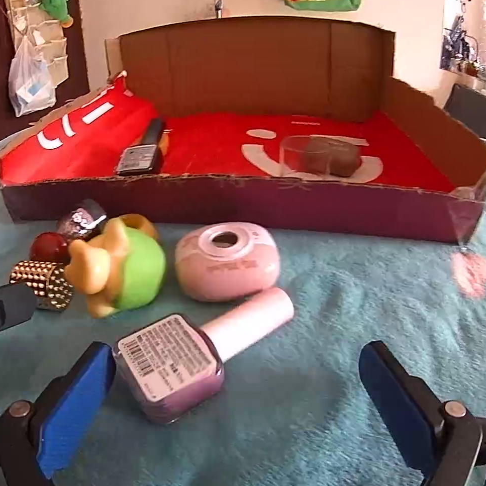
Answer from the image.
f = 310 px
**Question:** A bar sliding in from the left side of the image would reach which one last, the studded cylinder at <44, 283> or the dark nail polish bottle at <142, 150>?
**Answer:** the dark nail polish bottle

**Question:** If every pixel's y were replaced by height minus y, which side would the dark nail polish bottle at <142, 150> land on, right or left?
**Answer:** left

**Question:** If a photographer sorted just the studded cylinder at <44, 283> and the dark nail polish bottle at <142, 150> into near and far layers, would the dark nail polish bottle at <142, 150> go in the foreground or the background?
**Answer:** the background

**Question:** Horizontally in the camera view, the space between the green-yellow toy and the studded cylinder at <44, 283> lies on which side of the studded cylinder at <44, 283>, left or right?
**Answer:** right

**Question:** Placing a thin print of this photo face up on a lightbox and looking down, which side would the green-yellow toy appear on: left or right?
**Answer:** left

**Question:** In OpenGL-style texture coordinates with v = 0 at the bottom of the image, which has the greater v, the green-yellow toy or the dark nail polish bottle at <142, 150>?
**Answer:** the dark nail polish bottle

